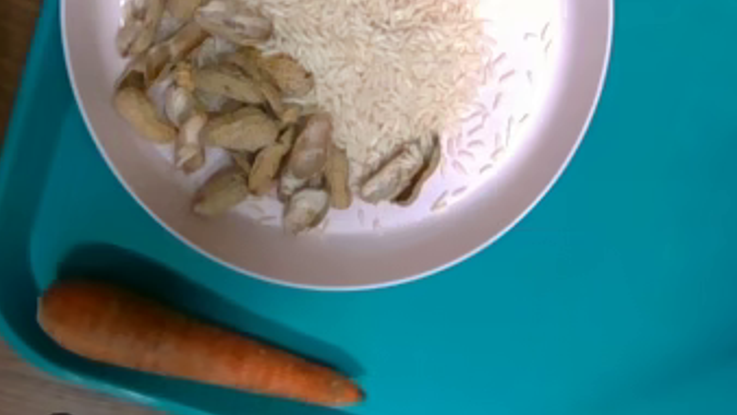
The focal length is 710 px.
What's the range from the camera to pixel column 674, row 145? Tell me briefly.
Its depth is about 28.4 cm.
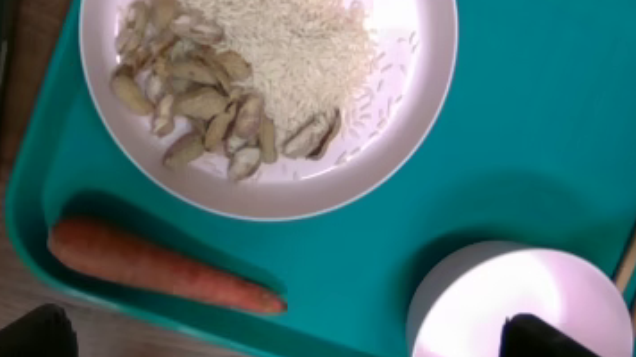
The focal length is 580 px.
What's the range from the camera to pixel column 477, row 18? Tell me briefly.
Its depth is about 31.5 cm.
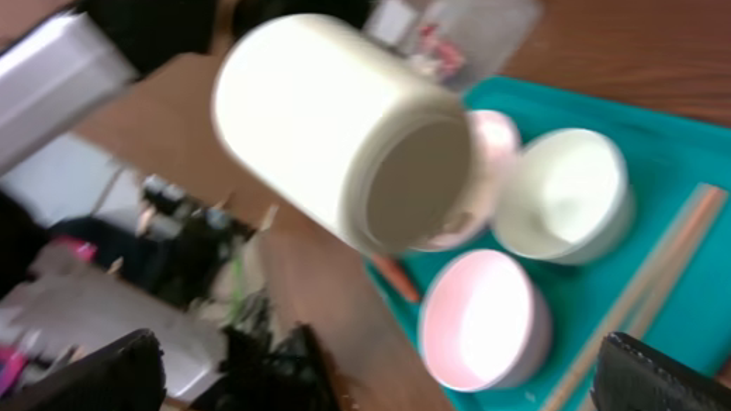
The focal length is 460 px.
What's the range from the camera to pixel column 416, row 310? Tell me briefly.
Its depth is about 51.0 cm.
